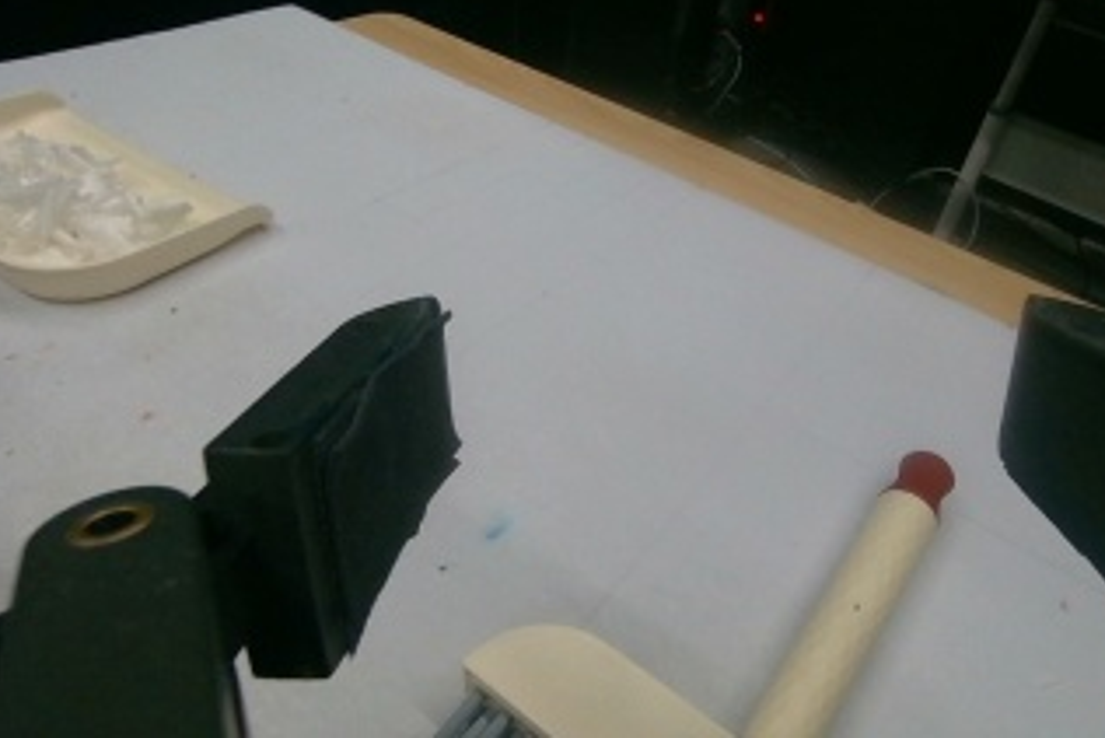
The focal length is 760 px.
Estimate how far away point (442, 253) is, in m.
0.388
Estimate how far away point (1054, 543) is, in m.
0.300
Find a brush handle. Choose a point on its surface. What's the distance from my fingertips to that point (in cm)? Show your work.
Where the fingertips would meet: pixel (726, 362), depth ≈ 11.2 cm
Brush handle: pixel (799, 704), depth ≈ 21.5 cm
Forward = object depth − fingertip depth = 21.5 − 11.2 = 10.3 cm
Right of the fingertips ≈ 2.9 cm
Down from the fingertips ≈ 10.4 cm
Total distance = √(forward² + right² + down²) = √(10.3² + 2.9² + 10.4²) = 14.9 cm
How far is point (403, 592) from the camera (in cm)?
24.2
